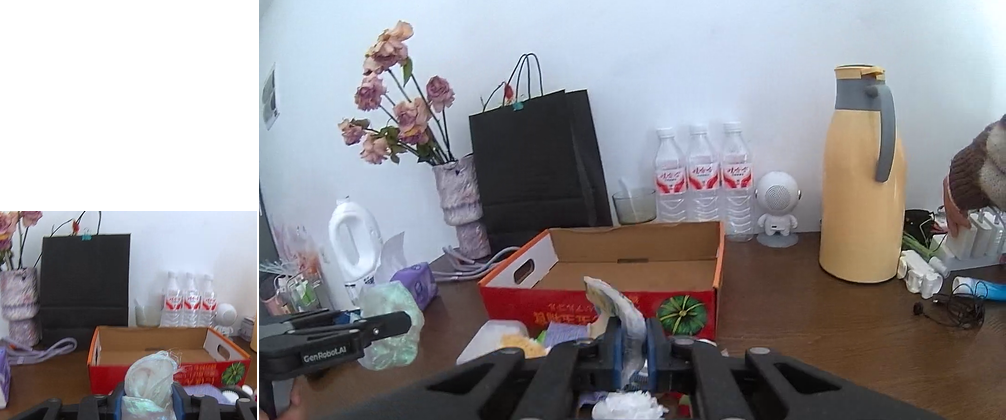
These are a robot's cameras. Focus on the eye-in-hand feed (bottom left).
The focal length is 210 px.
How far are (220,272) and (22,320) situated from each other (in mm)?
668

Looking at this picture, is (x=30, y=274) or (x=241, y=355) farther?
(x=30, y=274)

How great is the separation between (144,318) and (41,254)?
363 millimetres

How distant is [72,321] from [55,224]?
12.78 inches

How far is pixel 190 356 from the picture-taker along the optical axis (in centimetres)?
54.0

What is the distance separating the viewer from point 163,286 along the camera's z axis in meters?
0.676

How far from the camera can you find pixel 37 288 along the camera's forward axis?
58.5cm

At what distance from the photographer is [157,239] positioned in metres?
0.637

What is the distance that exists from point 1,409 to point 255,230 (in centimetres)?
93.4

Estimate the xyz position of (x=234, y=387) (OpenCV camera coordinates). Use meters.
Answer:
(0.215, 0.144, 0.365)

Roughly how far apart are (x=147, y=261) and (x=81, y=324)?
28.7cm

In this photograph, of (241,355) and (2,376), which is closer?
(2,376)

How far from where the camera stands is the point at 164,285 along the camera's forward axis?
67.4 cm

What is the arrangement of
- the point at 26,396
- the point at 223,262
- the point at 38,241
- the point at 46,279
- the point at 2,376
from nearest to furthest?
the point at 2,376, the point at 26,396, the point at 46,279, the point at 38,241, the point at 223,262

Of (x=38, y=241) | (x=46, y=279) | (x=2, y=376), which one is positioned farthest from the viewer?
(x=38, y=241)

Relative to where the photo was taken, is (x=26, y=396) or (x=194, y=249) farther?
(x=194, y=249)

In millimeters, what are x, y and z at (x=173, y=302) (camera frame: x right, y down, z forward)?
(136, -40, 631)

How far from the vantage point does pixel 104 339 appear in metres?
0.569

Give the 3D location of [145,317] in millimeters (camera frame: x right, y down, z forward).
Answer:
(54, 7, 652)

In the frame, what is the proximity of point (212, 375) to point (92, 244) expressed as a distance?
43.3cm

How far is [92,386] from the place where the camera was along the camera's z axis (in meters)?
0.360

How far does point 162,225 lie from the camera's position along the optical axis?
0.627 m

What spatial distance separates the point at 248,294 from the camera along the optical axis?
2.292ft
